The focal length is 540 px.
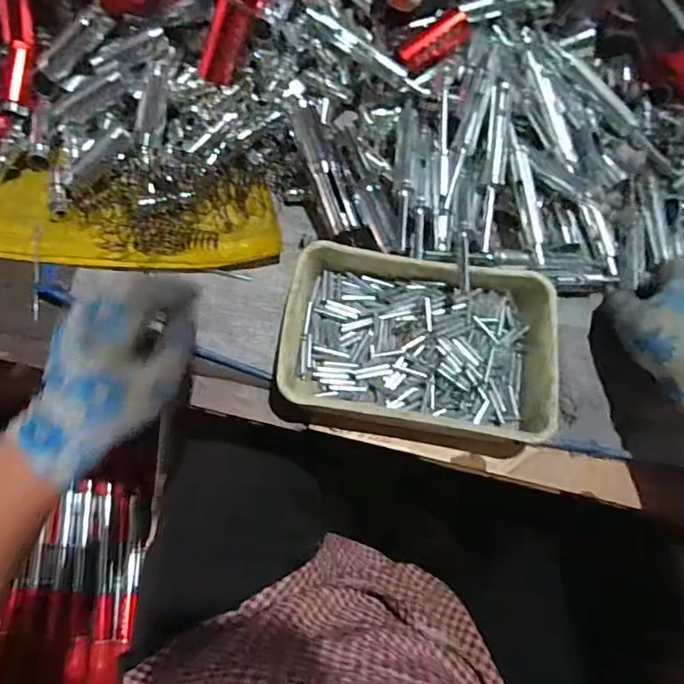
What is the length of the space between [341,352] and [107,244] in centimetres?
22.2

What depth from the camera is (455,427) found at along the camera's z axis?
0.423m

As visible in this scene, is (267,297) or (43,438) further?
(267,297)

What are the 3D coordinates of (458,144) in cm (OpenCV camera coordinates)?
(9.7, -16.7, 47.4)

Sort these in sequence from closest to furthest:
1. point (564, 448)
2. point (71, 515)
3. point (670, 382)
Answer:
point (670, 382), point (564, 448), point (71, 515)

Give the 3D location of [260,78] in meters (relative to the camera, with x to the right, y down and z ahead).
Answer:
(-0.074, -0.232, 0.473)

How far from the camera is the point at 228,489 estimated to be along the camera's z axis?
51.5 centimetres

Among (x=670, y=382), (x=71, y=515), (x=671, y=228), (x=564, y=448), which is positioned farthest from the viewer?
(x=71, y=515)

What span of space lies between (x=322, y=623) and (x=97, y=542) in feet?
1.690

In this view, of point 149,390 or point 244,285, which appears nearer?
point 149,390

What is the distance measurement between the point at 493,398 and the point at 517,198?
0.173 metres

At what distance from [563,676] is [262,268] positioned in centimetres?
48.3

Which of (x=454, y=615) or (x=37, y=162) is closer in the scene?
(x=37, y=162)

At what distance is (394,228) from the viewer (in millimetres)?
454

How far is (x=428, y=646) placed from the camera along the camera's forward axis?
0.439 metres

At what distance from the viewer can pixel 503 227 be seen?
0.503 m

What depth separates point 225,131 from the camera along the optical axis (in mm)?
473

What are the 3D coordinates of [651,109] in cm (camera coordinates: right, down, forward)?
(28.9, -22.1, 55.0)

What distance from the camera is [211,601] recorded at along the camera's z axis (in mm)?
495

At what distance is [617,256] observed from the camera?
495 mm

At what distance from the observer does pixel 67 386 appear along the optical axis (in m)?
0.301

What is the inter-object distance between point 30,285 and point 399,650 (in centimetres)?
41.7

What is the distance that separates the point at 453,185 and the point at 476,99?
0.078 m
